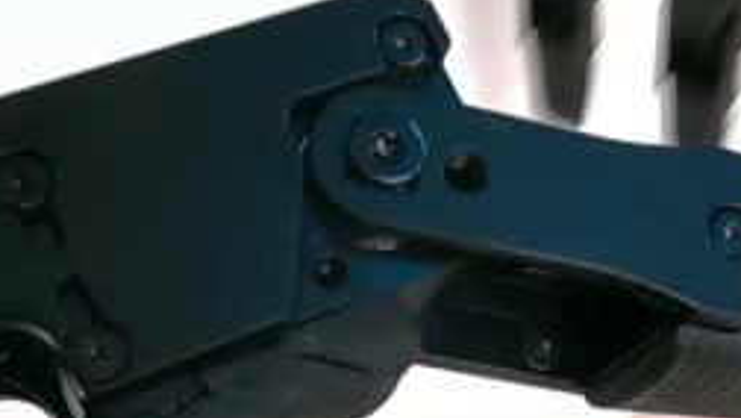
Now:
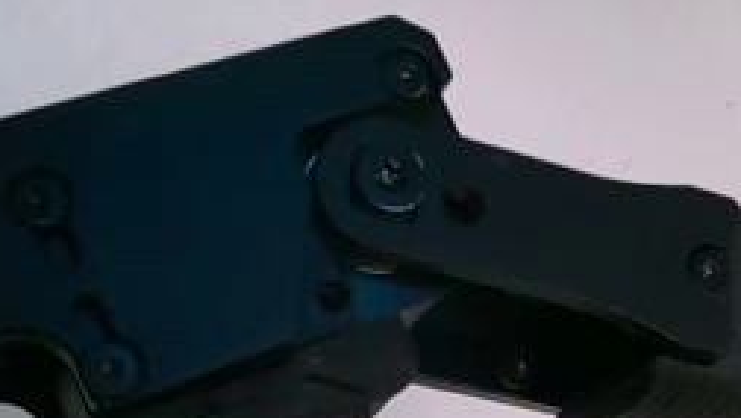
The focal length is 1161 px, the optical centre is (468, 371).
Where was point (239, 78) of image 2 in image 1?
on the gripper
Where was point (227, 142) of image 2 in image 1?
on the gripper
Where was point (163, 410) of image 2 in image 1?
on the gripper
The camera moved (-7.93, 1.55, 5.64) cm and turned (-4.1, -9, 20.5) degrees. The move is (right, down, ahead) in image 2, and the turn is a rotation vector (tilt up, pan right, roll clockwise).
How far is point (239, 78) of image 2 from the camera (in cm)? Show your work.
In image 1: it moves with the camera, so can't triangulate
Depth by eye: about 8.3 cm
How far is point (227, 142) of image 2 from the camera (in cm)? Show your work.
In image 1: it moves with the camera, so can't triangulate
Depth by eye: about 8.1 cm
